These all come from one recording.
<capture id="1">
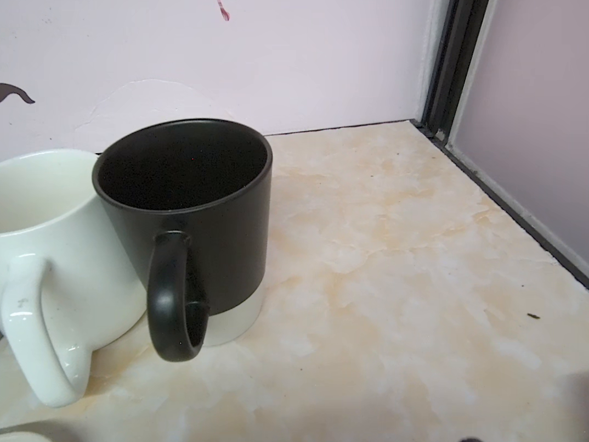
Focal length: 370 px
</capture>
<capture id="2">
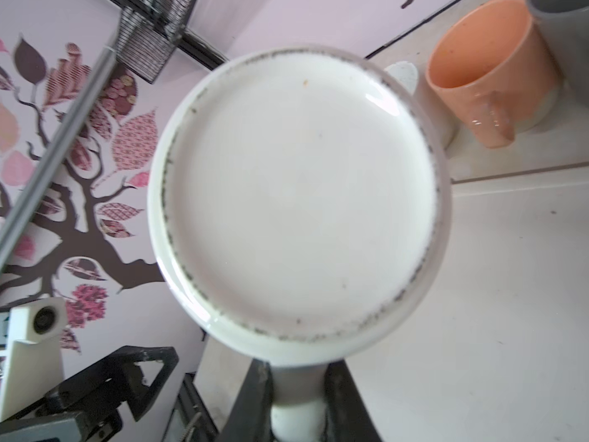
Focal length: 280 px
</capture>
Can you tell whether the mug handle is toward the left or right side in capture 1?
Left
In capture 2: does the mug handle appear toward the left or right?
Right
